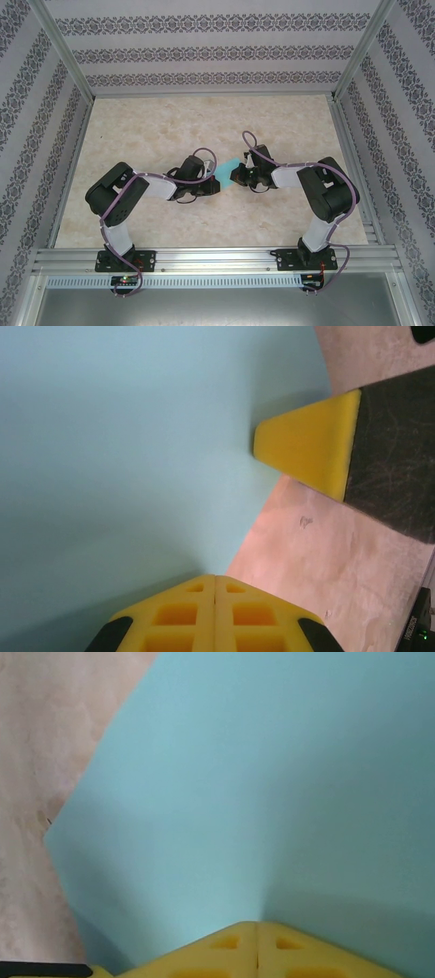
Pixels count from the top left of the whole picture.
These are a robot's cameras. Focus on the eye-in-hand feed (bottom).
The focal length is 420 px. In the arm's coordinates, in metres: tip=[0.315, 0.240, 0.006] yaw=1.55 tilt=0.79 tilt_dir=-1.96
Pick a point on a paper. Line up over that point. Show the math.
Paper: at (344, 737)
Spot straight below the gripper: (264, 941)
Error right in the image ≈ 0.020 m
Error up in the image ≈ 0.047 m
Image right, in the arm's axes = (cos(yaw), sin(yaw)) = (cos(1.55), sin(1.55)) = (0.021, 1.000)
Image up, in the arm's axes = (-sin(yaw), cos(yaw)) = (-1.000, 0.021)
Move = error right × image right + error up × image up = 0.020 × (0.021, 1.000) + 0.047 × (-1.000, 0.021) = (-0.047, 0.021) m
New position = tip + move = (0.315, 0.240) + (-0.047, 0.021) = (0.268, 0.261) m
Distance to move = √((-0.047)² + 0.021²) = 0.051 m
Lined up before the move (within 0.02 m)? 0.051 ≥ 0.02, so no
